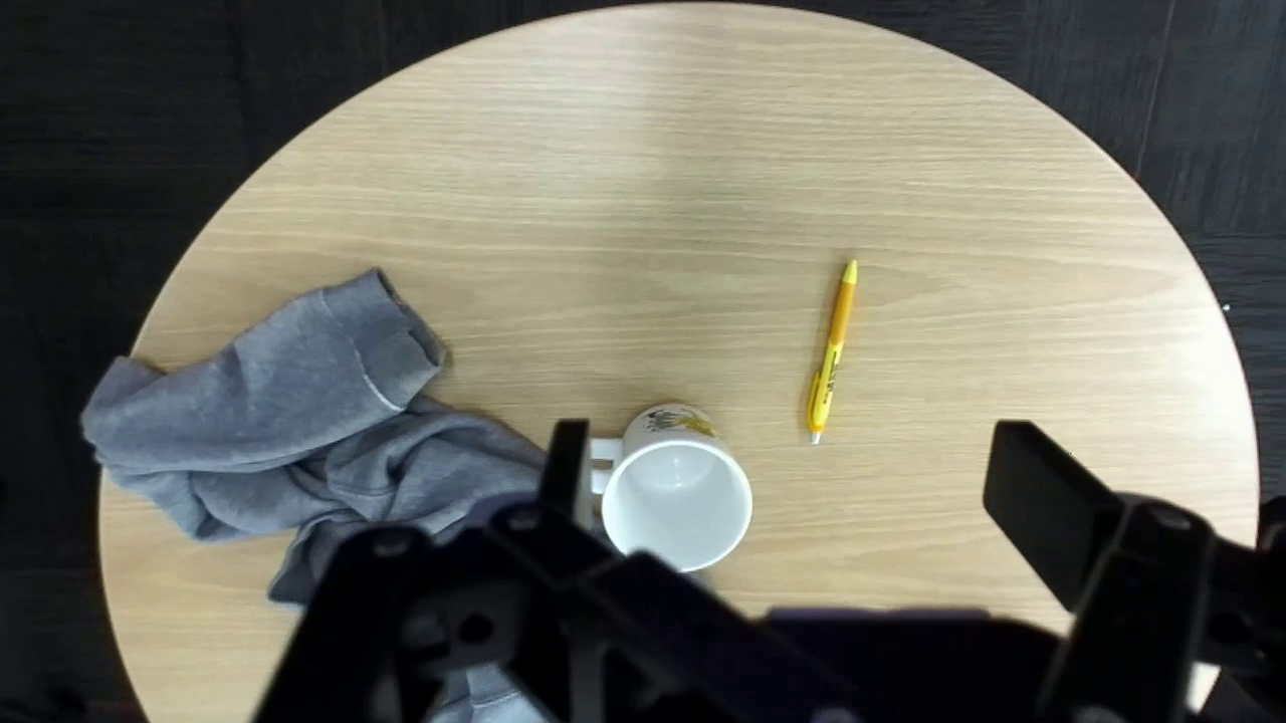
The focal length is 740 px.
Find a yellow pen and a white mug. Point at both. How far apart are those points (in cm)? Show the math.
Yellow pen: at (824, 380), depth ≈ 52.8 cm
White mug: at (671, 488), depth ≈ 52.9 cm
Difference in the image plane ≈ 13.4 cm
Depth difference = 52.9 - 52.8 = 0.1 cm
Distance = sqrt(difference in the image plane^2 + depth difference^2) = sqrt(13.4^2 + 0.1^2) = 13.4 cm
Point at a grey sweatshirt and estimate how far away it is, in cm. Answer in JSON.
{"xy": [287, 435], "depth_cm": 48.9}
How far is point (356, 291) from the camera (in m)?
0.49
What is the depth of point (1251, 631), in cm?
11.3
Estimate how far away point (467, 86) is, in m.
0.47
